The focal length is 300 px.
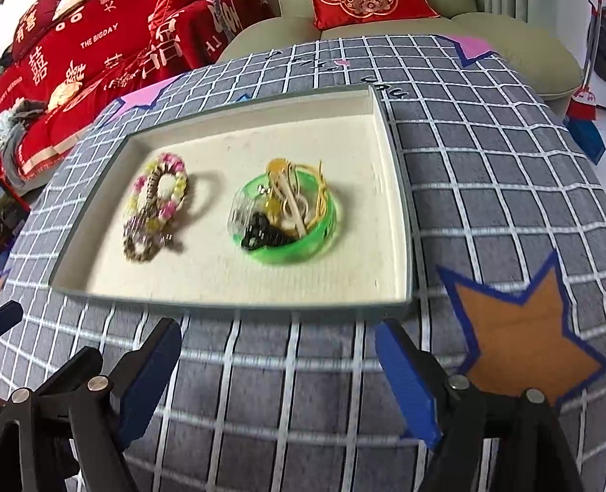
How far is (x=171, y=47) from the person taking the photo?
70.2 cm

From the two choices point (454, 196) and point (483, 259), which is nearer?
point (483, 259)

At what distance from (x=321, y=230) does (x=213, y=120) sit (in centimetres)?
18.9

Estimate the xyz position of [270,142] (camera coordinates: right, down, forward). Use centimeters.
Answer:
(-3.0, -9.9, 27.2)

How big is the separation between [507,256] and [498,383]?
3.33 inches

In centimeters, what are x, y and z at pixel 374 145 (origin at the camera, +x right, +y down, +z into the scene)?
(6.4, -8.8, 24.6)

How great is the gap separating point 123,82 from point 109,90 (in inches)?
2.97

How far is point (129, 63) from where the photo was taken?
3.138 ft

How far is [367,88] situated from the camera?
0.809 feet

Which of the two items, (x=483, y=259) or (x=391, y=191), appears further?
(x=391, y=191)

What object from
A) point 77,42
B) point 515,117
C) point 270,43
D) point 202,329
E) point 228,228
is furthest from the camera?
point 77,42

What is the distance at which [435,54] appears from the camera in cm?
33.8

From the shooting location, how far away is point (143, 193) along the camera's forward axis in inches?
10.04

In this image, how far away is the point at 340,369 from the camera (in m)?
0.16

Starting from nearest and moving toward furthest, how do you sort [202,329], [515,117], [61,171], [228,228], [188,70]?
[202,329]
[228,228]
[515,117]
[61,171]
[188,70]

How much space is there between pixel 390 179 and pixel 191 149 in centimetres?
21.5

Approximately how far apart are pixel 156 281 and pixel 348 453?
18.2cm

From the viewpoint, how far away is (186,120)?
287 mm

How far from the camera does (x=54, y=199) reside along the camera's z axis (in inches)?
13.40

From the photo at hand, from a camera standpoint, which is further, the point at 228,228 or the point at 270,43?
the point at 270,43

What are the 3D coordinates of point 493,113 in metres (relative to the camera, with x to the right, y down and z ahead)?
(0.208, -0.140, 0.249)

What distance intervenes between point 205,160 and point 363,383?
0.805ft

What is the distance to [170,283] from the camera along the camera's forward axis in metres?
0.21
